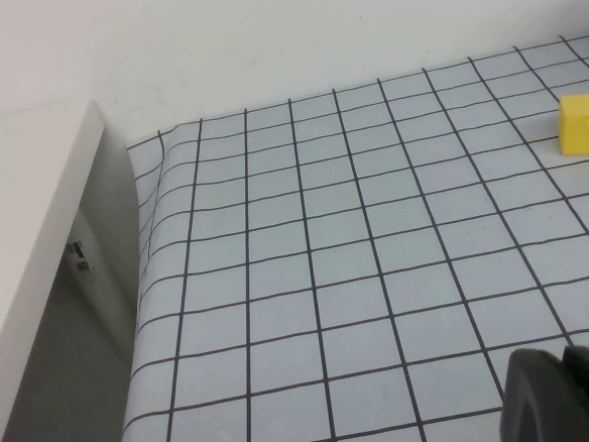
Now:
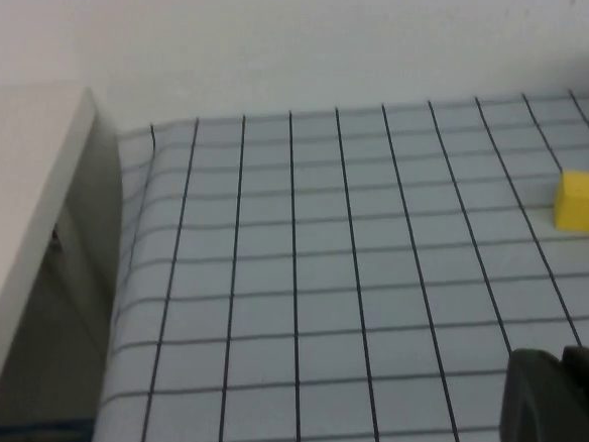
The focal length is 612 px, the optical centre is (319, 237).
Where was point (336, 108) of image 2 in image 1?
[333, 89]
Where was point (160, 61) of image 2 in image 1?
[157, 65]
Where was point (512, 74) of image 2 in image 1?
[500, 26]
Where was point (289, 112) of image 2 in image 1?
[289, 100]
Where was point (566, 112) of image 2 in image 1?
[559, 55]
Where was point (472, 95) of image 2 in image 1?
[464, 55]
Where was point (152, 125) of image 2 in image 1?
[159, 129]
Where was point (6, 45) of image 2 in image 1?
[11, 72]
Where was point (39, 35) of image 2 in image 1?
[41, 57]
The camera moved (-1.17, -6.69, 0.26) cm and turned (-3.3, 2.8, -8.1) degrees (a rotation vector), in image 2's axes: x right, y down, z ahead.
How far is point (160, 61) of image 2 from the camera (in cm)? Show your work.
In image 1: (157, 65)
Lens distortion: small
Corrected for the turn = (157, 65) rotated by (3.3, -2.8, 8.1) degrees = (151, 0)
Parallax in y = 0 − 61 = -61 px
Pixels from centre = 0 − 237 = -237 px
Depth = (focal length × move down − pixels from centre × move ahead) / parallax = (612 × (-6.69) − (-237) × 0.26) / (-61) = (-4094.28 − (-61.62)) / (-61) = -4032.66 / (-61) = 66.1 cm
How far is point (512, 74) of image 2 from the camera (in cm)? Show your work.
In image 1: (500, 26)
Lens distortion: small
Corrected for the turn = (500, 26) rotated by (3.3, -2.8, 8.1) degrees = (502, 15)
Parallax in y = 15 − 74 = -59 px
Pixels from centre = 15 − 237 = -222 px
Depth = (focal length × move down − pixels from centre × move ahead) / parallax = (612 × (-6.69) − (-222) × 0.26) / (-59) = (-4094.28 − (-57.72)) / (-59) = -4036.56 / (-59) = 68.4 cm
